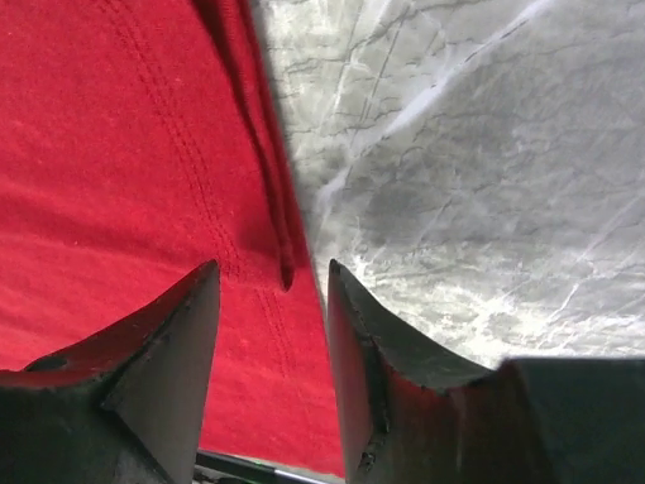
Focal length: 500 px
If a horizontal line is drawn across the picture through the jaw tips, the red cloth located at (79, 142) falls above it.
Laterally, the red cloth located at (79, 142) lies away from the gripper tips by 60 mm left.
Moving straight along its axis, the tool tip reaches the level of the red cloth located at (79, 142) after 33 mm.
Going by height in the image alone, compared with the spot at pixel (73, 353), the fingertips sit higher.
